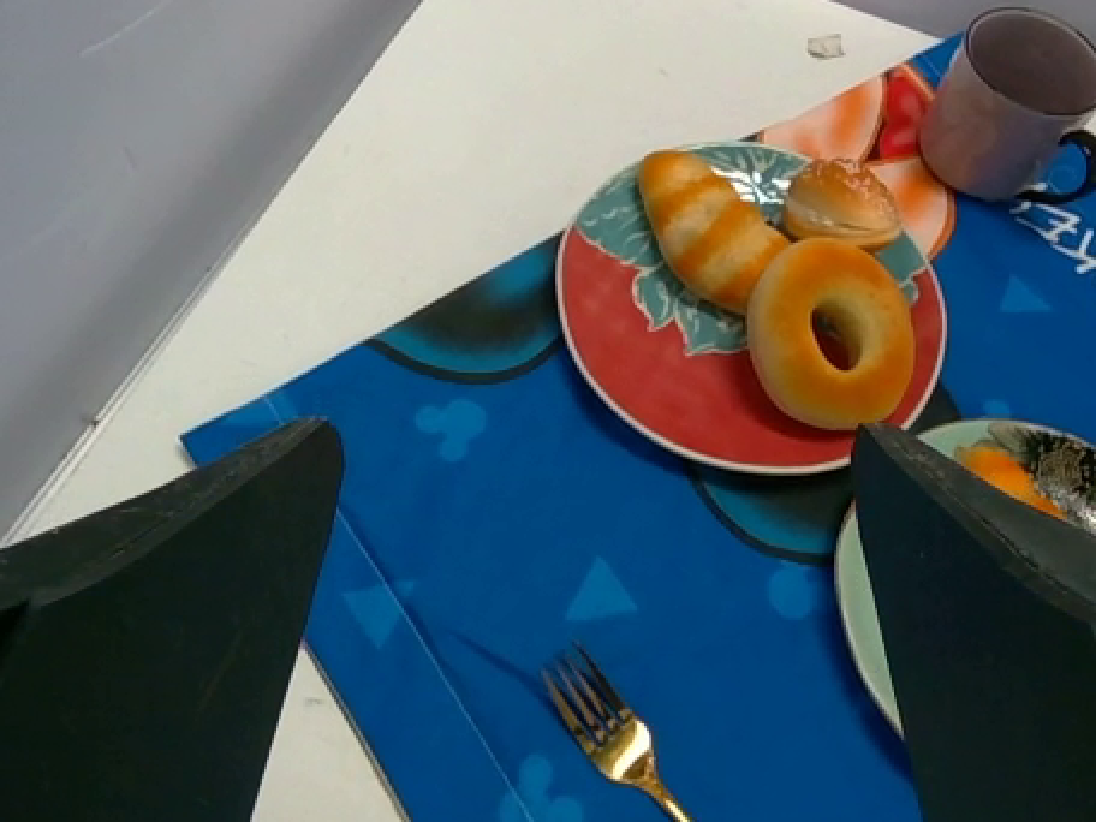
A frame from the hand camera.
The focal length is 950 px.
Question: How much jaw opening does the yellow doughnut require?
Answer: The yellow doughnut measures 3.2 in across.

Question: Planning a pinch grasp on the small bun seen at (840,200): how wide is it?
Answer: Side to side, the width of the small bun seen at (840,200) is about 2.4 in.

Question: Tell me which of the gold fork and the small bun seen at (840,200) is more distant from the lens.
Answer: Of the gold fork and the small bun seen at (840,200), the one with the larger depth is the small bun.

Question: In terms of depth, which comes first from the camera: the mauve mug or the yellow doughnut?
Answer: Weighing the mauve mug against the yellow doughnut for camera distance, the nearer is the yellow doughnut.

